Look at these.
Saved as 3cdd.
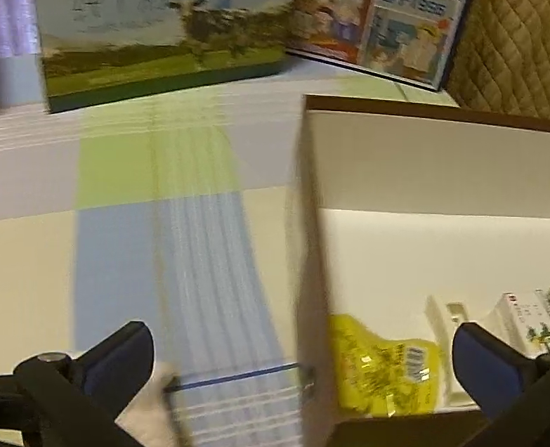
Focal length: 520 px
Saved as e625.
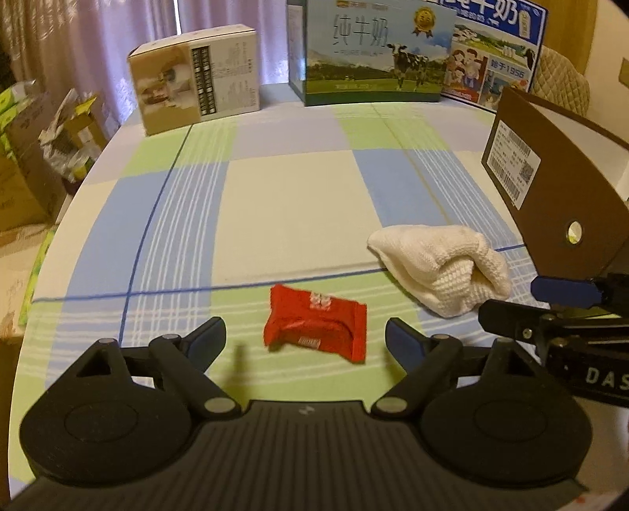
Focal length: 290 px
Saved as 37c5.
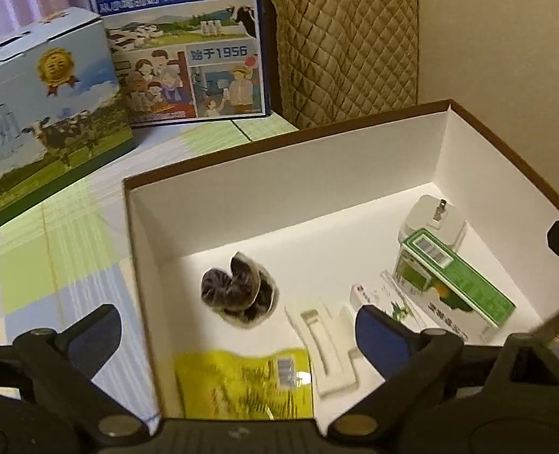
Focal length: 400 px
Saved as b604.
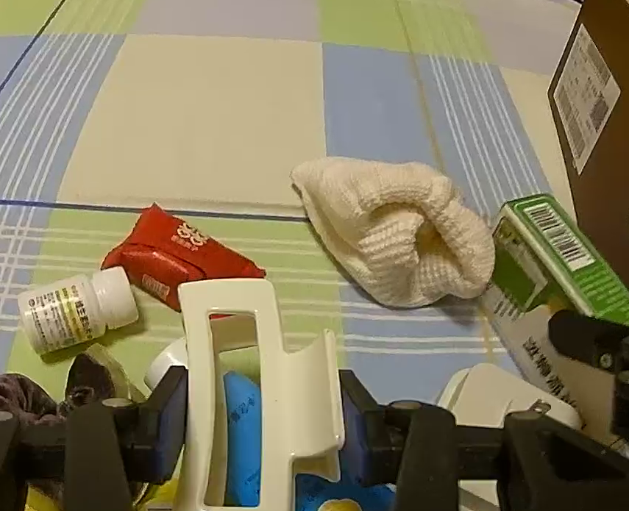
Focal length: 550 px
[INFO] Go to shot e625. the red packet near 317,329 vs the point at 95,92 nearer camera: red packet near 317,329
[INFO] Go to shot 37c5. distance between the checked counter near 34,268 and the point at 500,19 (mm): 898
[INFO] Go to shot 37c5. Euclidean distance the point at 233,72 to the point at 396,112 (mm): 255
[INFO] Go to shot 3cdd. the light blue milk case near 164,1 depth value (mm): 479
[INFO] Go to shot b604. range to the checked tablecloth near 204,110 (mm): 327
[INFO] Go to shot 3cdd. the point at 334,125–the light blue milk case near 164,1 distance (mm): 227
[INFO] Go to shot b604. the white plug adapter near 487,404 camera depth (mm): 200
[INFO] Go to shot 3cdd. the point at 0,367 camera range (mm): 328
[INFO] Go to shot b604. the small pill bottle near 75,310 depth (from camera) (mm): 205
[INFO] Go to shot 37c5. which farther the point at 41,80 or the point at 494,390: point at 41,80
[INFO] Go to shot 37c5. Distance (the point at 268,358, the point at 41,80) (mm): 392
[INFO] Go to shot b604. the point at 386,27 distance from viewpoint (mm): 424
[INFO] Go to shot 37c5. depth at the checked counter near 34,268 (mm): 401
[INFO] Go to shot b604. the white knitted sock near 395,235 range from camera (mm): 230
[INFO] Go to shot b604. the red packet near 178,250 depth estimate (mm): 234
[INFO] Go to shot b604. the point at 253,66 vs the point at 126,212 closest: point at 126,212
